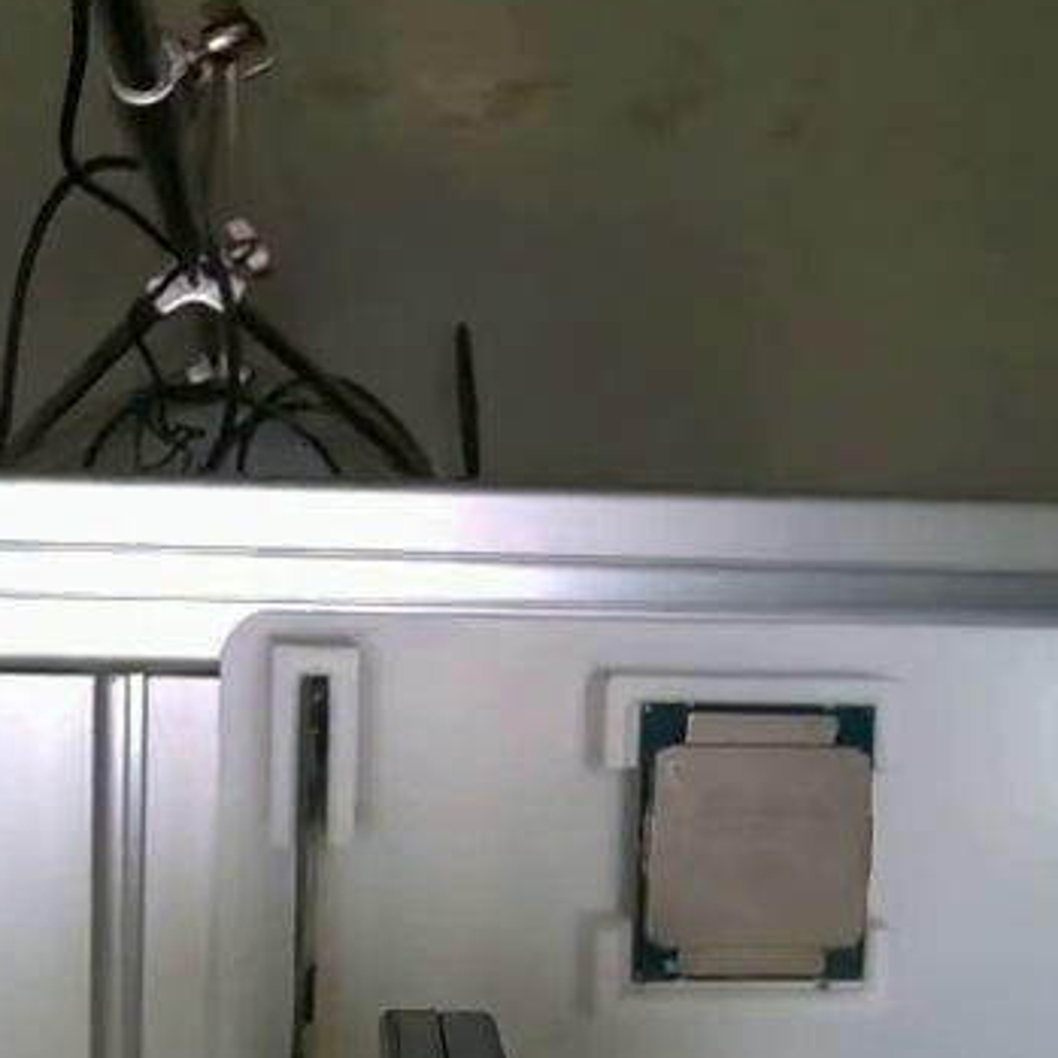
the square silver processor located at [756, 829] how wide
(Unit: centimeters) about 4.2 centimeters
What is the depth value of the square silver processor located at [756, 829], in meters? about 0.218 meters
